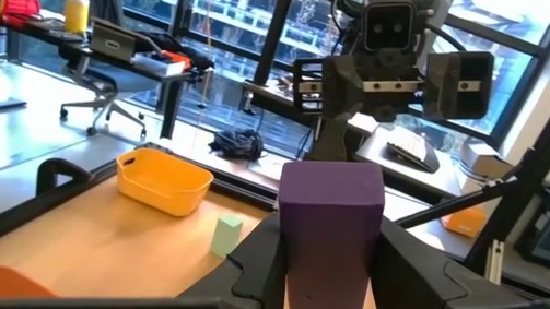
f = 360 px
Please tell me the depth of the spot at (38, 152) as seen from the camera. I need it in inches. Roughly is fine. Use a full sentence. The estimated depth of the spot at (38, 152) from the camera is 95 in.
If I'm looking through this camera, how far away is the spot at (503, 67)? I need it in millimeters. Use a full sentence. The camera is separated from the spot at (503, 67) by 3040 mm.
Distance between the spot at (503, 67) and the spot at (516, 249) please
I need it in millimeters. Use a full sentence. Between the spot at (503, 67) and the spot at (516, 249), the distance is 1670 mm.
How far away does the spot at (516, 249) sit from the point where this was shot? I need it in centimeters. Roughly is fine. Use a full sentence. Measured from the camera, the spot at (516, 249) is 307 cm away.
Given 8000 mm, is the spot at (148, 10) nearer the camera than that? Yes
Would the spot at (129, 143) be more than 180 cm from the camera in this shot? Yes
